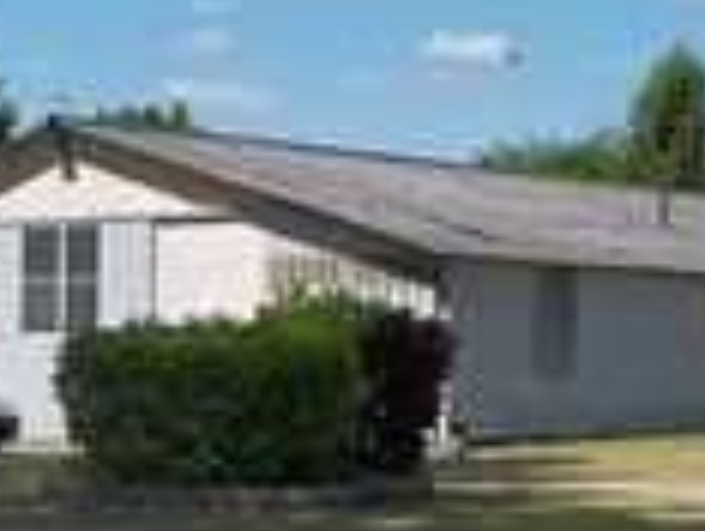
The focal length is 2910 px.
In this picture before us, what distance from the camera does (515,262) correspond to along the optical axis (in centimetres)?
3193

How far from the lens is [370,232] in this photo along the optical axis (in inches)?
1218

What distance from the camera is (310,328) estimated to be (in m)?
21.0

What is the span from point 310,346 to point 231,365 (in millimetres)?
602

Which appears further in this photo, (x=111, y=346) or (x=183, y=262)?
(x=183, y=262)

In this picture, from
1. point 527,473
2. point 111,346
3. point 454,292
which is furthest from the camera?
point 454,292

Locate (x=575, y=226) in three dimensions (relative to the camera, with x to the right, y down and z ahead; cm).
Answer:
(275, -50, 3637)

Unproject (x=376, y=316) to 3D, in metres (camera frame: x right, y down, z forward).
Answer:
(0.18, 0.37, 21.58)

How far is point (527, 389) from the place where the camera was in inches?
1285

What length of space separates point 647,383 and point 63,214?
7.11 meters

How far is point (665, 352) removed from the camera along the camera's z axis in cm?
3579

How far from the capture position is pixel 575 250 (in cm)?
3347

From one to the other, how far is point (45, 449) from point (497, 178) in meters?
10.0

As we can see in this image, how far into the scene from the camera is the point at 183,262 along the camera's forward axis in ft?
108

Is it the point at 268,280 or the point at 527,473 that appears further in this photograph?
the point at 268,280

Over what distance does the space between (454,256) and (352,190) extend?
3.94 m

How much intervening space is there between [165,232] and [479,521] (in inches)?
561

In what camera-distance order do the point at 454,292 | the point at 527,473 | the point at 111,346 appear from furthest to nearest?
1. the point at 454,292
2. the point at 527,473
3. the point at 111,346

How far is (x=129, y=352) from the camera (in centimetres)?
2106

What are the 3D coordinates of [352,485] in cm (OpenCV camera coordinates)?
(1, 154, 2075)

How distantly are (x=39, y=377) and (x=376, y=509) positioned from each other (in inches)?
563

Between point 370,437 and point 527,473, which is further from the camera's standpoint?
point 527,473

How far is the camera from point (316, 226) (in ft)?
105
